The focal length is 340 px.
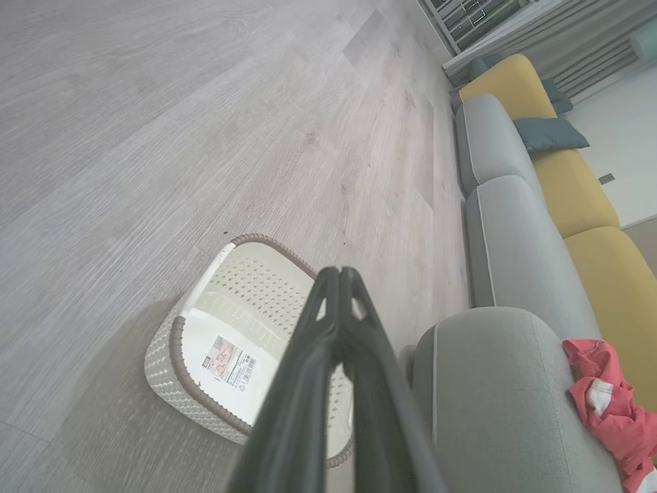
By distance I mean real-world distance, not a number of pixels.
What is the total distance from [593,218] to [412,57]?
69.10 inches

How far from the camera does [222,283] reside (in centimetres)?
54.7

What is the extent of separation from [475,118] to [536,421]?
7.829ft

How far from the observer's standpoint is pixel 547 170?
94.96 inches

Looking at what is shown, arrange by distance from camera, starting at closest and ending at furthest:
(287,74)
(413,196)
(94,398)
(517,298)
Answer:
(94,398), (287,74), (517,298), (413,196)

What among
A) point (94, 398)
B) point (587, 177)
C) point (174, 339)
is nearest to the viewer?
point (174, 339)

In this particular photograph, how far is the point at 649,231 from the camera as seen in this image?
2.035 m

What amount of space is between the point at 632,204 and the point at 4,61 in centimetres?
320.6

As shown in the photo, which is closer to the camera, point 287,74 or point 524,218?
point 287,74

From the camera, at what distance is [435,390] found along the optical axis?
2.352ft

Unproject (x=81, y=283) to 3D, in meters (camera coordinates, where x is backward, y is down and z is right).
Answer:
(-0.443, 0.047, -0.319)

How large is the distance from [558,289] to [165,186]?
4.193ft

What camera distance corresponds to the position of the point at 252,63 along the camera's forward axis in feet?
2.976

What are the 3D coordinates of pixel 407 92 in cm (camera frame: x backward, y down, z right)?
(-203.6, -96.8, 49.4)

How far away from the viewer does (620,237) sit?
179.7cm

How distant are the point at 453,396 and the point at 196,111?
794 mm

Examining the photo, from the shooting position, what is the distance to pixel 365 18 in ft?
6.505

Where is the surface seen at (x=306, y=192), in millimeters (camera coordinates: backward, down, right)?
(-862, -141, -58)

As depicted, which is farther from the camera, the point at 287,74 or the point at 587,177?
the point at 587,177

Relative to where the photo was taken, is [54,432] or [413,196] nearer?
[54,432]

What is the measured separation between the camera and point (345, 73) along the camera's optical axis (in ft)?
4.545

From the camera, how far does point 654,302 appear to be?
1.443m

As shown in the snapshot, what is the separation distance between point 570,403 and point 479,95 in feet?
9.123
